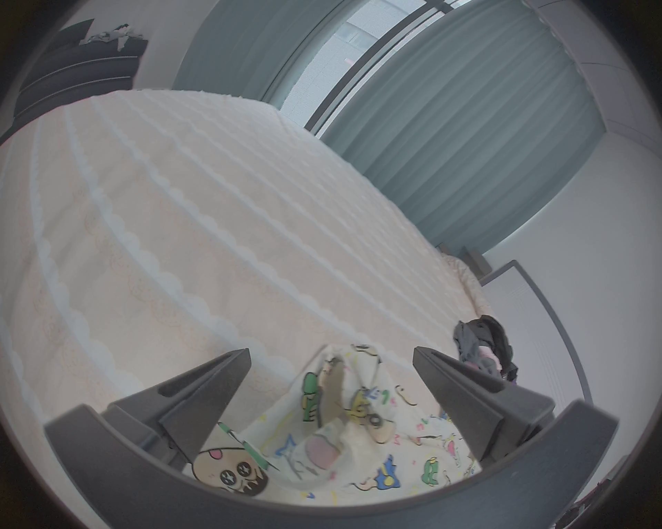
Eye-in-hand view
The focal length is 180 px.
Report the depth value at the spot at pixel (274,277). Reply in plain English.
The distance from the camera to the spot at pixel (274,277) is 18.6 centimeters.

Report the depth value at the spot at pixel (233,214). Reply in plain English.
The distance from the camera to the spot at pixel (233,214) is 19.9 centimeters.

Report the depth value at the spot at pixel (189,311). Reply in plain English.
The distance from the camera to the spot at pixel (189,311) is 11.2 centimeters.

Report the depth value at the spot at pixel (353,198). Reply in plain English.
The distance from the camera to the spot at pixel (353,198) is 54.2 centimeters.

